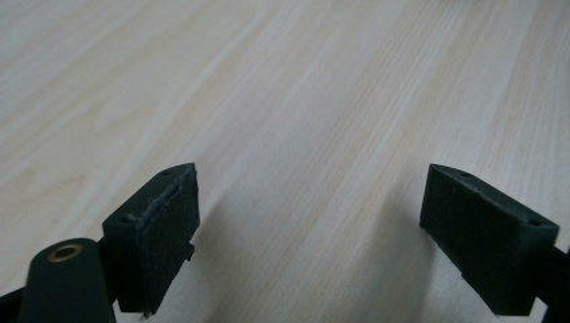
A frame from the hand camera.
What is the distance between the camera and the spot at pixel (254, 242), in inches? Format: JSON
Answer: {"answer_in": 4.1}
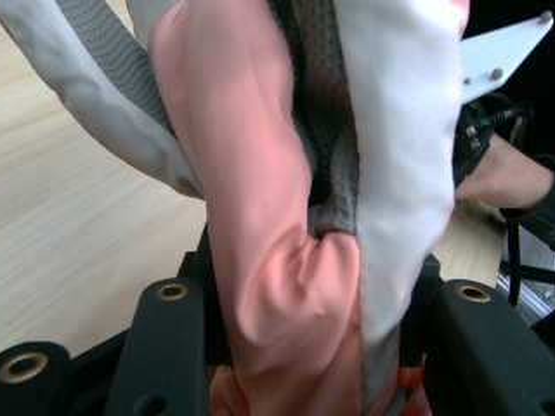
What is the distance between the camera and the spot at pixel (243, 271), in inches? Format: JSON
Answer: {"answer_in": 2.7}
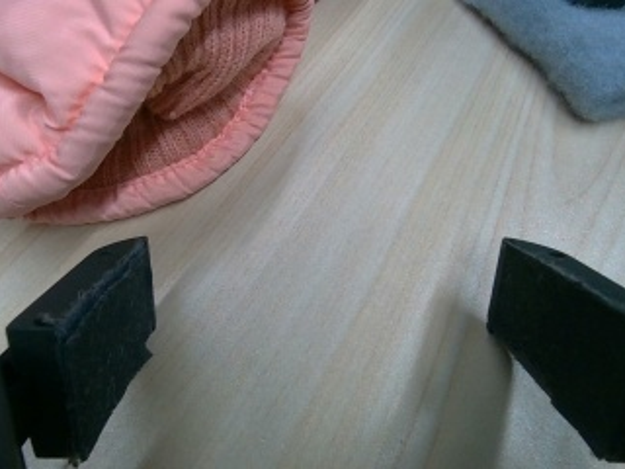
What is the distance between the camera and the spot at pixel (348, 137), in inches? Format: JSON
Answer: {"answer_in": 5.1}
